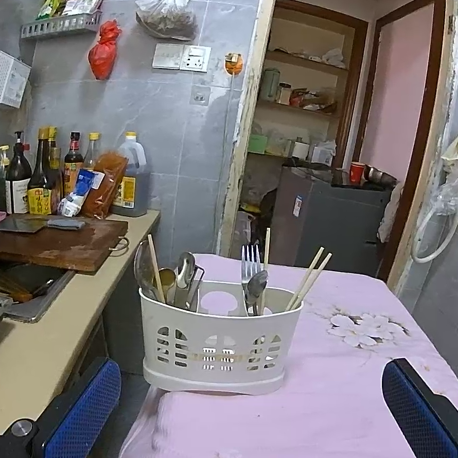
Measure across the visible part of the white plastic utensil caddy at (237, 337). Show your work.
Actual size ≈ 17.6 cm
Endpoints: (143, 334), (291, 340)
Apparent size = √((291 − 143)² + (340 − 334)²) = 148 px
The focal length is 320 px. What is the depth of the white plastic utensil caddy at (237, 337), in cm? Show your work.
Distance from the camera = focal length × actual size ÷ apparent size = 320 × 17.6 ÷ 148 = 38.1 cm
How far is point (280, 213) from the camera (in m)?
1.75
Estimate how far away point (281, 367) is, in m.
0.40
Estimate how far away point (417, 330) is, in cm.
60.2
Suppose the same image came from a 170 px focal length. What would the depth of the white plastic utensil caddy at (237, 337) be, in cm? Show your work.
Distance from the camera = focal length × actual size ÷ apparent size = 170 × 17.6 ÷ 148 = 20.2 cm
